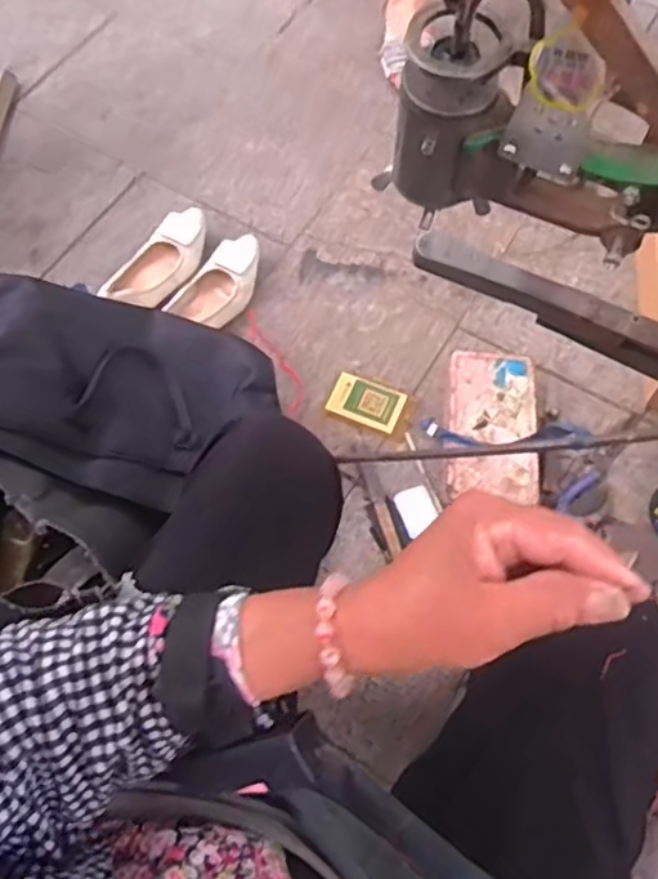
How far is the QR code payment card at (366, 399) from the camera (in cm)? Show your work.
Endpoints: (332, 388), (401, 416)
Real span ≈ 10.6 cm
Span in the image = √((401 − 332)² + (416 − 388)²) = 74 px
Focal length ≈ 720 px
Distance from the camera = focal length × real span / span in the image = 720 × 10.6 / 74 = 103.1 cm
